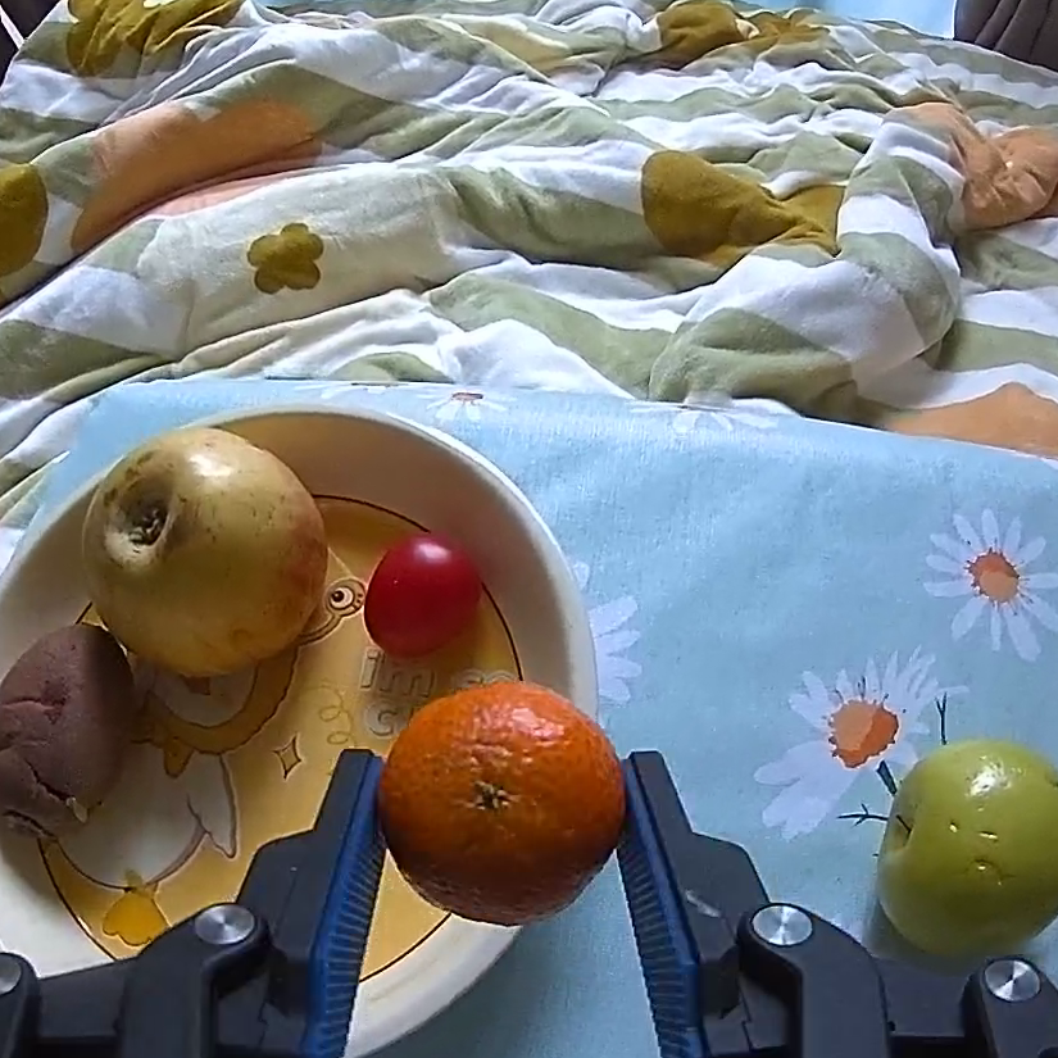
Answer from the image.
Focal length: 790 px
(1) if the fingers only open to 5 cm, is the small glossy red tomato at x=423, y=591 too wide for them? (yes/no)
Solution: no
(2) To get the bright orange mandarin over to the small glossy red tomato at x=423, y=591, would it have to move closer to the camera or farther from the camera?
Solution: farther
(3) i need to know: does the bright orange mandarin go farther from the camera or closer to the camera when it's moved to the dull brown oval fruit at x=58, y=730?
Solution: farther
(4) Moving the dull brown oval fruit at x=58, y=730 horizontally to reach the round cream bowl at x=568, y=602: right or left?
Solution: right
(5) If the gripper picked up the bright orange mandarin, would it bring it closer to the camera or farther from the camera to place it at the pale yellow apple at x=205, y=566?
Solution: farther
